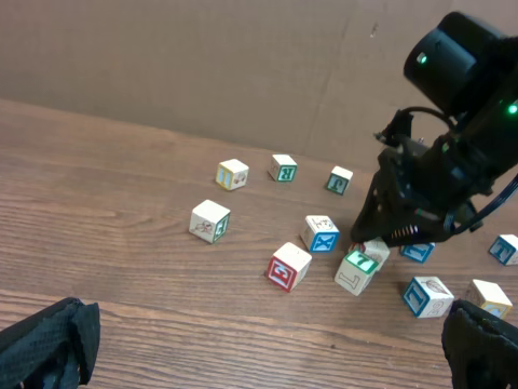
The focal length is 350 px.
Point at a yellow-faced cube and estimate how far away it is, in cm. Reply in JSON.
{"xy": [487, 296], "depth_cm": 35.6}
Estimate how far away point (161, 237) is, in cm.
36.3
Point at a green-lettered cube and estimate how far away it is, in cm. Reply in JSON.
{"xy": [283, 168], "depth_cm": 51.3}
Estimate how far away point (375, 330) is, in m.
0.323
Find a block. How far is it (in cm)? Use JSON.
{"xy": [426, 296], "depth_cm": 33.8}
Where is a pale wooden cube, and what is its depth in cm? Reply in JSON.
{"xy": [208, 226], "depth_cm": 36.2}
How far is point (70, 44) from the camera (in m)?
0.543
